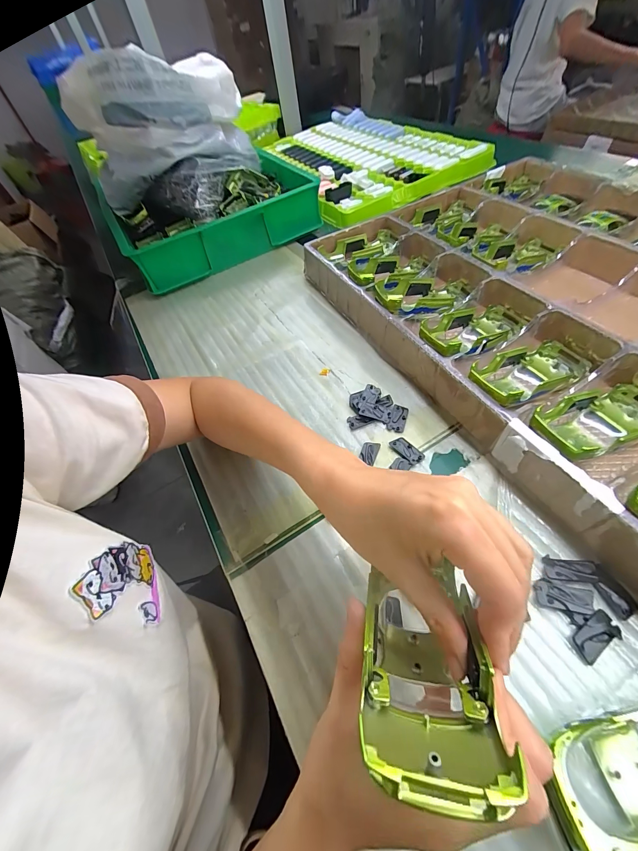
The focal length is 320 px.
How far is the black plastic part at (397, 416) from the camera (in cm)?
34.5
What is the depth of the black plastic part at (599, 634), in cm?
21.3
